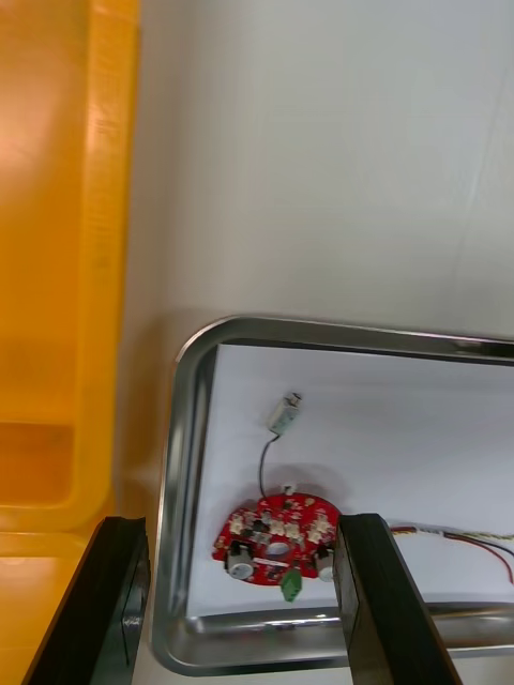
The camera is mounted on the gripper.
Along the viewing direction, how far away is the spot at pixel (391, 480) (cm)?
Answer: 30.1cm
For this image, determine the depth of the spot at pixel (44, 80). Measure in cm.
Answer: 20.2cm
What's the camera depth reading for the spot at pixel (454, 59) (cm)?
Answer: 23.2cm
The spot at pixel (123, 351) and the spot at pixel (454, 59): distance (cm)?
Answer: 25.0cm
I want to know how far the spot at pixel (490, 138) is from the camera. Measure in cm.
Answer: 24.7cm
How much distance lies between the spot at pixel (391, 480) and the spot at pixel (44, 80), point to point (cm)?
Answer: 32.1cm
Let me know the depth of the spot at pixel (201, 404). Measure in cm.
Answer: 25.5cm
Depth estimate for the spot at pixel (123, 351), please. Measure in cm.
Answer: 24.8cm
